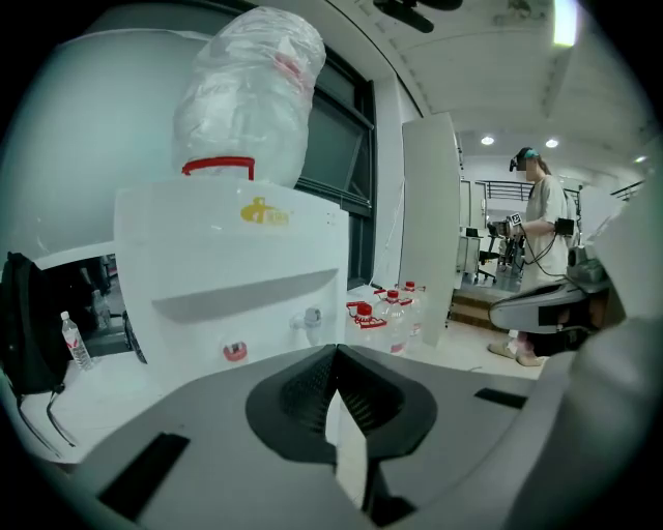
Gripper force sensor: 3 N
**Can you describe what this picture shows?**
A wide-angle view from a gripper shows a white water dispenser with a plastic-covered bottle on top, more bottles beside it, and a person wearing a headset on the right.

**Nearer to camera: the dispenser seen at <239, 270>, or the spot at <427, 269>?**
The dispenser seen at <239, 270>

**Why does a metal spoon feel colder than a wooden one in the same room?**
Metal conducts heat away from your hand faster than wood does.

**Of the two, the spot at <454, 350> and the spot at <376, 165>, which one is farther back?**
The spot at <376, 165>

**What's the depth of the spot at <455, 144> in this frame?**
79.4 cm

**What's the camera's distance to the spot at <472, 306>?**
149.1 cm

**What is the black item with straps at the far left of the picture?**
A backpack

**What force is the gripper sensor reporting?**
3 N

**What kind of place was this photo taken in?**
It was taken indoors, in a bright room with white walls and ceiling lights.

